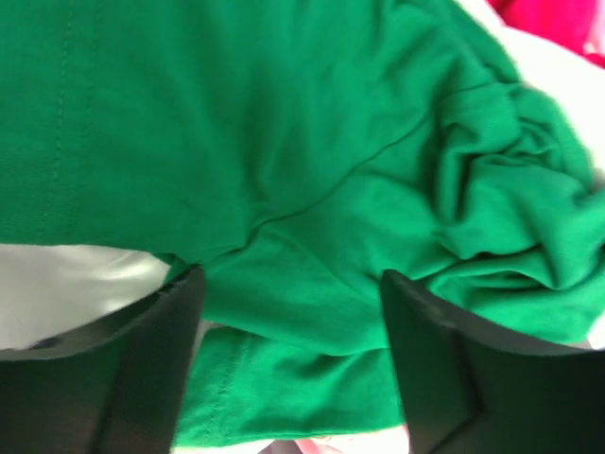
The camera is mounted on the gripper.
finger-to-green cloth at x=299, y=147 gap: 0.05 m
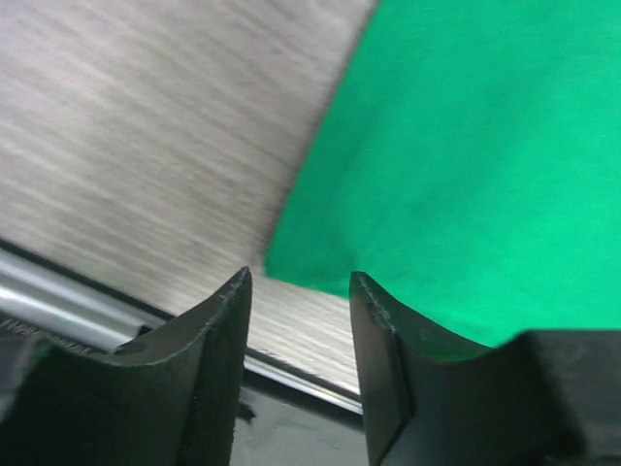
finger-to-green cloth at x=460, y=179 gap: 0.07 m
